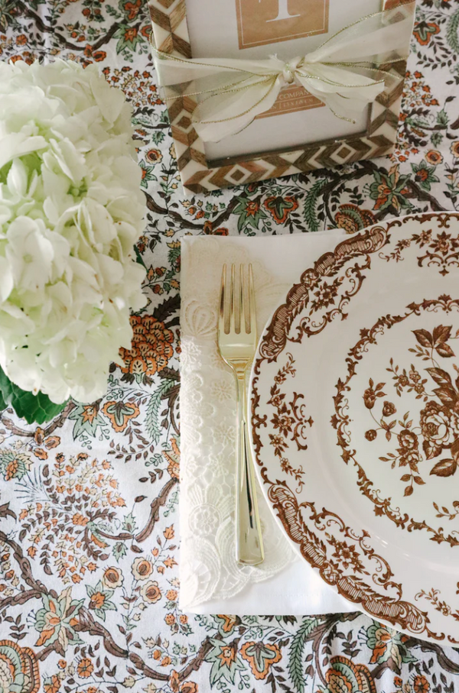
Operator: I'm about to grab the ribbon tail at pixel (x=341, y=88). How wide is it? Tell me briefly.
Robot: Around 2.9 centimeters across.
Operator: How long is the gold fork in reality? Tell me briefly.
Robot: Roughly 19.2 centimeters.
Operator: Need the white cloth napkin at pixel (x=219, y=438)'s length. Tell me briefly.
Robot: around 23.6 centimeters
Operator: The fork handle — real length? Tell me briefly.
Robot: About 11.6 centimeters.
